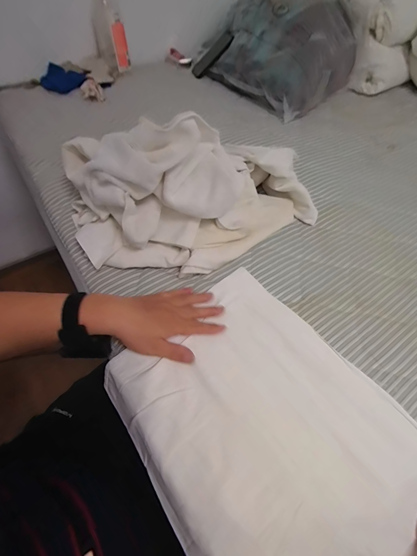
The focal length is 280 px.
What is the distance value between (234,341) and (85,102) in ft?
2.764

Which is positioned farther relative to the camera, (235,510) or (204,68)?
(204,68)

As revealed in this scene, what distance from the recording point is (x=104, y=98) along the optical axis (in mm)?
872

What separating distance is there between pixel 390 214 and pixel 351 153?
0.925ft

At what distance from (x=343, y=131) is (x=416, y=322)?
70.6cm

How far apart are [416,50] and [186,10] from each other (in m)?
0.808

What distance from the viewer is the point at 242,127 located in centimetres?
81.4

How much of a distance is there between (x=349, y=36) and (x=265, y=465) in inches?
49.75

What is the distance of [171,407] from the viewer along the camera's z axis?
1.333 feet

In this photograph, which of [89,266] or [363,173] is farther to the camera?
[363,173]

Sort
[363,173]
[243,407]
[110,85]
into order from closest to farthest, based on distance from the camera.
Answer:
[243,407], [363,173], [110,85]

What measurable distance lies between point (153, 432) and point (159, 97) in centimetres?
101.6

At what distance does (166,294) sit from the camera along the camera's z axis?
50.8cm

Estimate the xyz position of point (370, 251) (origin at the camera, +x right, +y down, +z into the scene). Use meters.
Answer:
(0.360, -0.057, 0.620)

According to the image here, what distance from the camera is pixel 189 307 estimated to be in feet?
1.643

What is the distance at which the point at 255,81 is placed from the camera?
902mm

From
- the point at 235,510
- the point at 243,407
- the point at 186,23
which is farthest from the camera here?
the point at 186,23

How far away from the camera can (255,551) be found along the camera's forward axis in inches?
12.74

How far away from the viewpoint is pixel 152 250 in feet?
1.743

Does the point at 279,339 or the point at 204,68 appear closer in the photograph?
the point at 279,339

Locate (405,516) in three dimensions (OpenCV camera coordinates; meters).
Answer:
(0.252, 0.307, 0.349)

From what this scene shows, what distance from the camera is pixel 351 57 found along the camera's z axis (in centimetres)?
94.0

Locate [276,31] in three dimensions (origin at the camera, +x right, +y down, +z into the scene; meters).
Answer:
(0.206, -0.749, 0.865)
